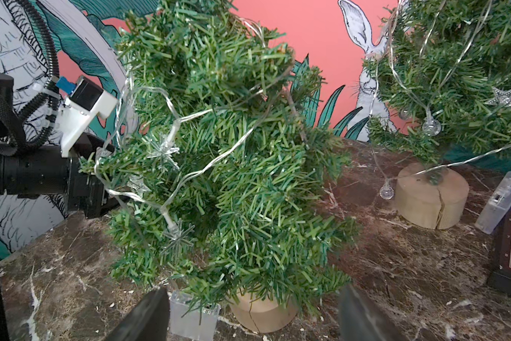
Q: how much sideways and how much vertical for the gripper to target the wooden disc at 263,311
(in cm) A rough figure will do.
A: 2 to the right, 20 down
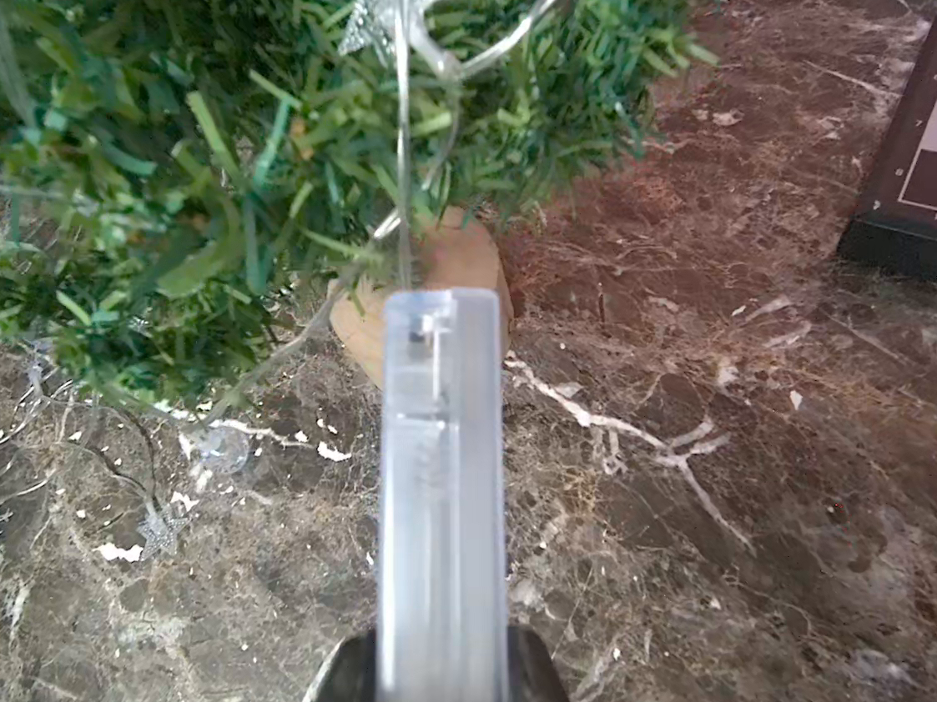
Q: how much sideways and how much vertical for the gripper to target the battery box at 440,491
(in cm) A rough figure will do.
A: 0 to the right, 3 up
